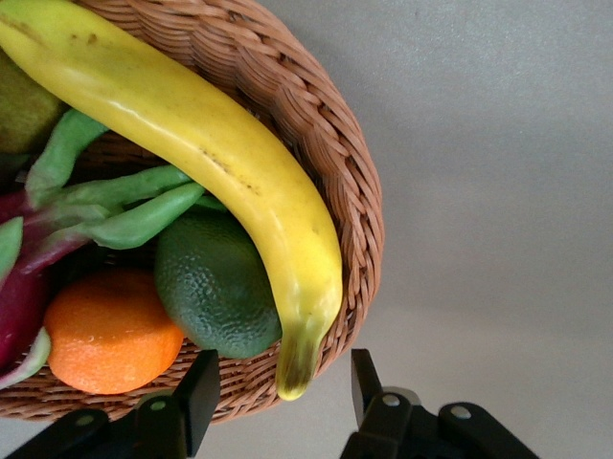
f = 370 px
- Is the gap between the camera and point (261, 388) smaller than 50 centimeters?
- yes
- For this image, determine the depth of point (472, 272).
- 25.9 centimeters or so.
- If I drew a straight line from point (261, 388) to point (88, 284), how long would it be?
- They're about 10.9 centimeters apart.
